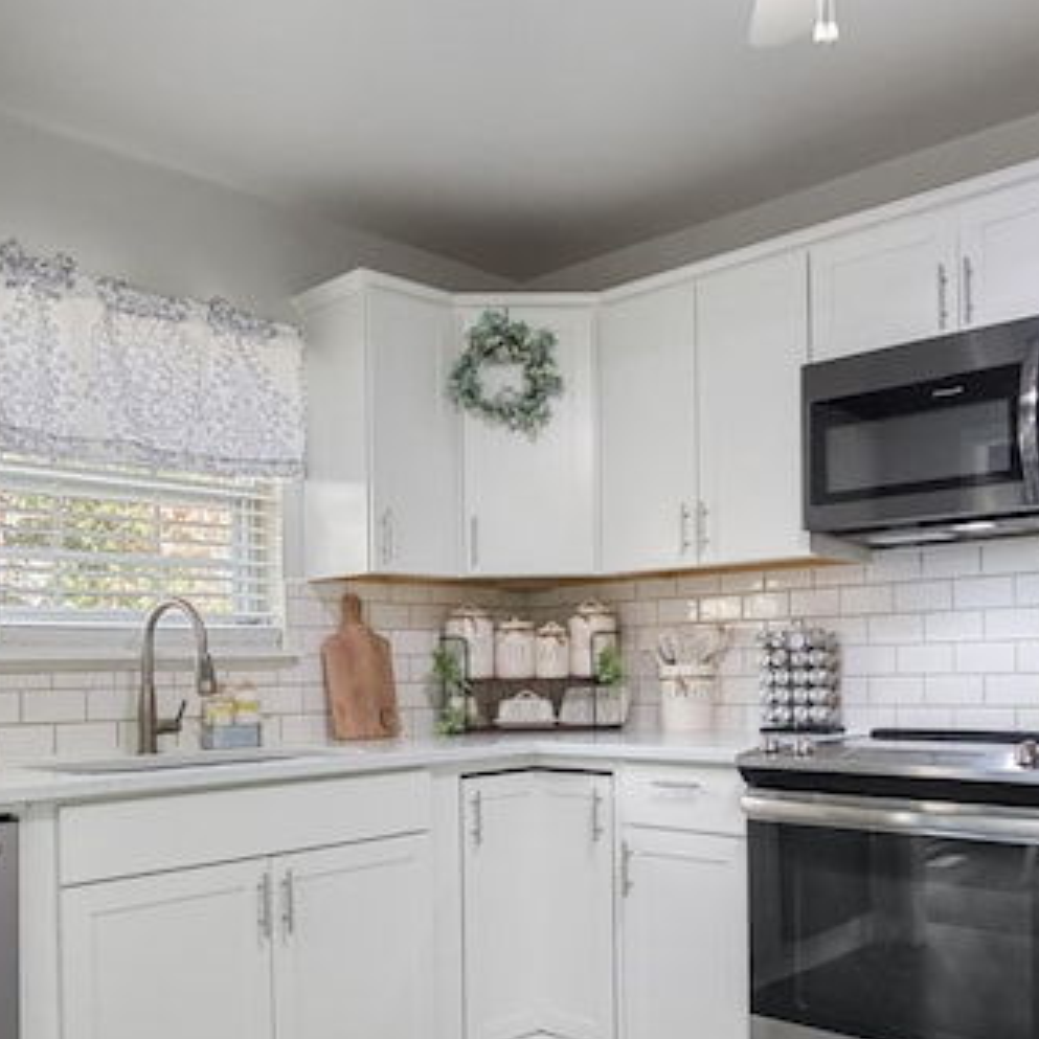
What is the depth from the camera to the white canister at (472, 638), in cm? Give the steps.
Edge pixels: (470, 606), (470, 680)
Actual span across the view ≈ 23.8 cm
Apparent span = 680 - 606 = 74 px
Focal length ≈ 1150 px
Distance from the camera = focal length · actual span / apparent span = 1150 · 23.8 / 74 = 369.9 cm
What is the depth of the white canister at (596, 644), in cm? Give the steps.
Edge pixels: (593, 601), (593, 678)
Actual span across the view ≈ 24.5 cm
Apparent span = 678 - 601 = 77 px
Distance from the camera = focal length · actual span / apparent span = 1150 · 24.5 / 77 = 365.9 cm
